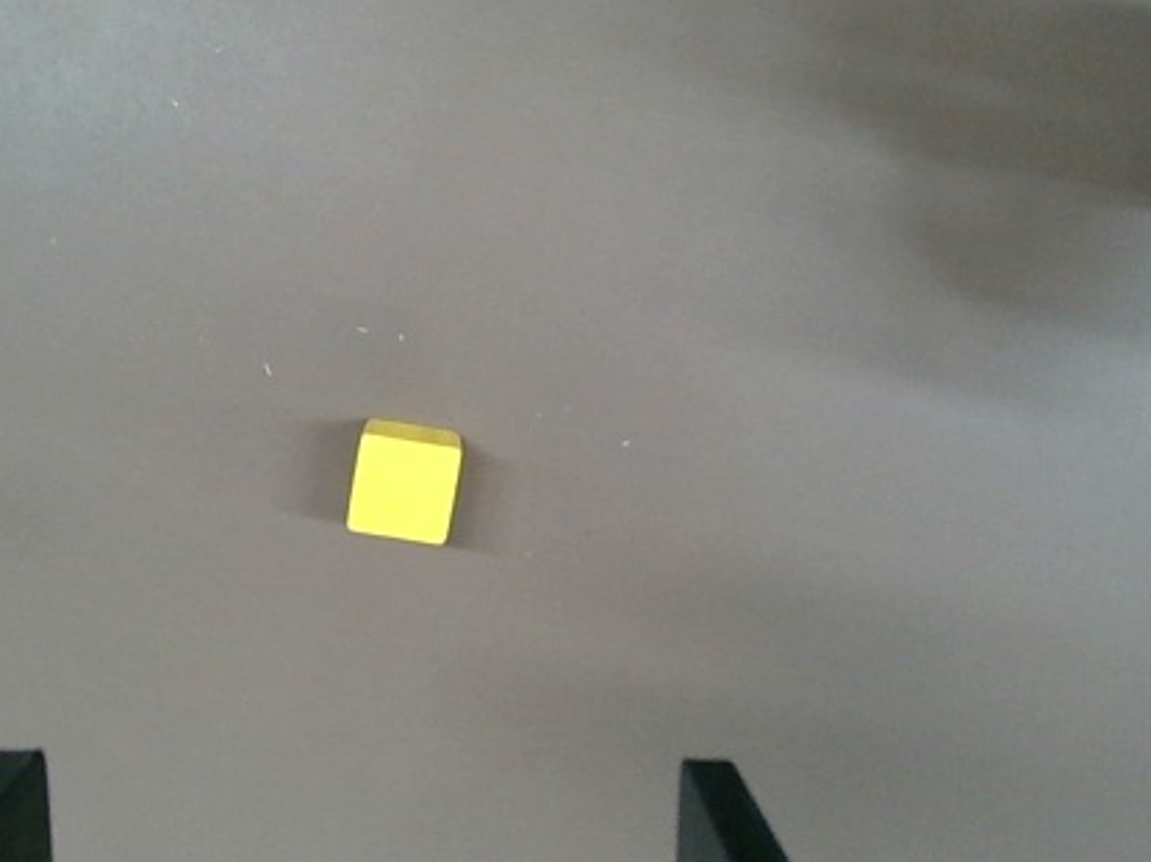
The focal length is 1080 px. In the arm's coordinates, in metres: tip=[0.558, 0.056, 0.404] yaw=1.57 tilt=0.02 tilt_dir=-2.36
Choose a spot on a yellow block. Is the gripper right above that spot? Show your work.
Yellow block: at (411, 467)
Spot straight below the gripper: (424, 439)
Offset right in the image ~ -0.005 m
Offset up in the image ~ -0.013 m
Image right, in the arm's axes = (cos(yaw), sin(yaw)) = (cos(1.57), sin(1.57)) = (0.001, 1.000)
Image up, in the arm's axes = (-sin(yaw), cos(yaw)) = (-1.000, 0.001)
Move = offset right * image right + offset up * image up = -0.005 * (0.001, 1.000) + (-0.013) * (-1.000, 0.001) = (0.013, -0.005) m
Goal = tip + move = (0.558, 0.056) + (0.013, -0.005) = (0.571, 0.051) m
Distance to move = sqrt(0.013**2 + (-0.005)**2) = 0.014 m
Lined up (within 0.02 m)? 0.014 < 0.02, so yes
